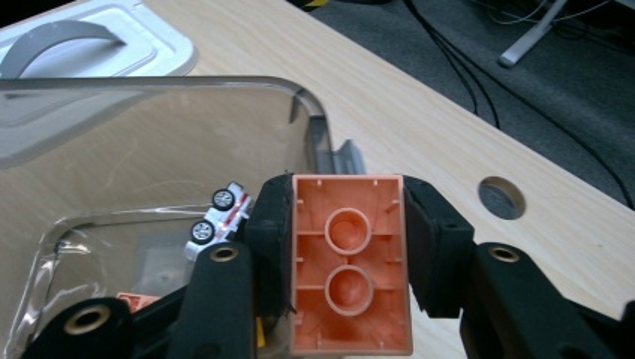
[request] Need the farther of the small white toy car @ 219,214 and the spot at 524,135 from the camera.
A: the spot at 524,135
B: the small white toy car @ 219,214
[reply] A
[request] What's the distance to the spot at 282,275 from the camera position?
A: 2.8 inches
B: 5.4 inches
C: 10.2 inches
D: 1.5 inches
[reply] A
[request] Distance from camera to the orange brick @ 349,265: does it exceed 5 inches?
A: Yes
B: No
[reply] B
[request] I'm checking: the spot at 514,117 further than 40 inches from the camera?
A: No
B: Yes
[reply] B
[request] How much depth separates the spot at 249,65 from the spot at 544,102?
A: 20.9 inches
B: 11.4 inches
C: 38.0 inches
[reply] C
